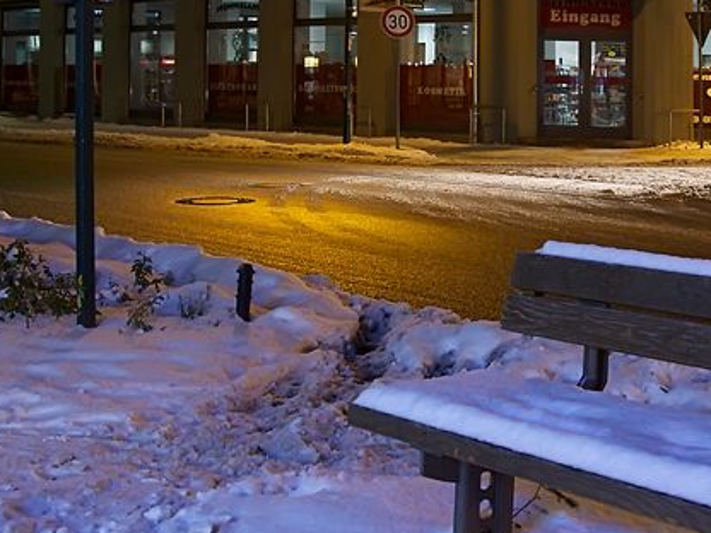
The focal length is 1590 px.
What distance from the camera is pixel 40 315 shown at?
9.10 meters

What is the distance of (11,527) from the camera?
5.39 meters

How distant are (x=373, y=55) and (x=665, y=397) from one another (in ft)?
101

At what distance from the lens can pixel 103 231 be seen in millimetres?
14066

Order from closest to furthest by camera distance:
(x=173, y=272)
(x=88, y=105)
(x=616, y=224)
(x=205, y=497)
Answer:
(x=205, y=497) → (x=88, y=105) → (x=173, y=272) → (x=616, y=224)

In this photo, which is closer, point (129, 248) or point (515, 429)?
point (515, 429)

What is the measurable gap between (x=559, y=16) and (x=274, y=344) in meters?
26.8

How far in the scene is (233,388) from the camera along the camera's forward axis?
7.67m

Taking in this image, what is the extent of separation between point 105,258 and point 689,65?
25.5 metres

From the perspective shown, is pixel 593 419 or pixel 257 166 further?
pixel 257 166

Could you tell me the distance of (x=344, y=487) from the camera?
5810 millimetres

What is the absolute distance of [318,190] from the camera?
20576 millimetres

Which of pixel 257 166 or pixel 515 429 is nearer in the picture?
pixel 515 429

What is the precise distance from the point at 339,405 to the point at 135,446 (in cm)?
109

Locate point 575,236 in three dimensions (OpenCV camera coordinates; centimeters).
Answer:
(215, -29, 1543)

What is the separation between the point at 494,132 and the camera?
34.6 metres

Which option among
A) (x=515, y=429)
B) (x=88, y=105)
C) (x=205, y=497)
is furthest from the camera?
(x=88, y=105)

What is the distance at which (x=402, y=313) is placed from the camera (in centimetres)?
931

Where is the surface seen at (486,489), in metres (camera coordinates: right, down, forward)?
(0.43, 0.74, 5.21)

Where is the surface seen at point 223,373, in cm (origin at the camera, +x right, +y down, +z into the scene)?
(-65, 53, 795)

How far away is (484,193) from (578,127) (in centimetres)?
1476

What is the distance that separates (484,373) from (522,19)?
29.0m

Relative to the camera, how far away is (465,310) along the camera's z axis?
34.3 feet
